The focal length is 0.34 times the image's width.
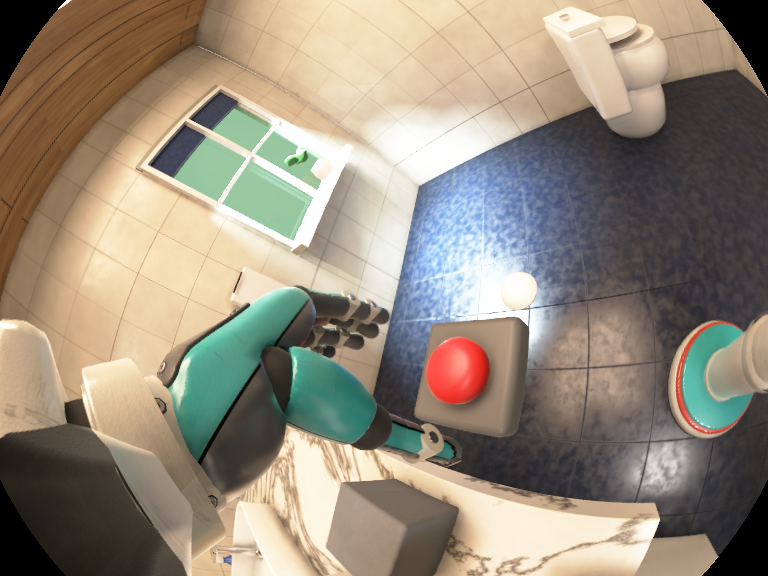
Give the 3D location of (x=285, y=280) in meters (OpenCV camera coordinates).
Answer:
(-0.584, -0.044, 1.459)

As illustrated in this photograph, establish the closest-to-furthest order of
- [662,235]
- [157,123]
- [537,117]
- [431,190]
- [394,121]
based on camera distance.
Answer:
[662,235] < [157,123] < [537,117] < [394,121] < [431,190]

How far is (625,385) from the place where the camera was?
2.057ft

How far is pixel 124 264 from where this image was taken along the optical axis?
0.849 m

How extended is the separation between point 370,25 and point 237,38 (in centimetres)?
105.7

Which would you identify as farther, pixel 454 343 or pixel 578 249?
pixel 578 249

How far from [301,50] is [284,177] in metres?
1.024

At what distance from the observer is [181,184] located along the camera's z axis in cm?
105.2

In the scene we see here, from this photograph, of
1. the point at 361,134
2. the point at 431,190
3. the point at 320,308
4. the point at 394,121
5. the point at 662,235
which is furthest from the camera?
the point at 431,190

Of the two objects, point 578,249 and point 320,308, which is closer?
point 320,308

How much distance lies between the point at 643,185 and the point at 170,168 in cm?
256.2

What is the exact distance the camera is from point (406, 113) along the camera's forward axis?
5.520ft

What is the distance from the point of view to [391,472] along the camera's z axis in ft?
0.970

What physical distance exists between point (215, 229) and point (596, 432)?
6.723 ft

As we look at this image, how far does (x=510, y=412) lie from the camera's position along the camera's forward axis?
0.638 feet

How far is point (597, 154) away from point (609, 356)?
1.149 m

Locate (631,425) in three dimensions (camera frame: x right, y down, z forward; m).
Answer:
(0.911, 0.506, 0.538)

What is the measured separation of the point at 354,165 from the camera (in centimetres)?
193.4

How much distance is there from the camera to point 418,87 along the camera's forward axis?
1445 mm

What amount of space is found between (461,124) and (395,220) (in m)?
0.974

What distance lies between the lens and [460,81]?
131.9 cm

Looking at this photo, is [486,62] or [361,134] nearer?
[486,62]

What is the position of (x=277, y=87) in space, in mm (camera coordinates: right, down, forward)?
(-869, -1636, 1540)
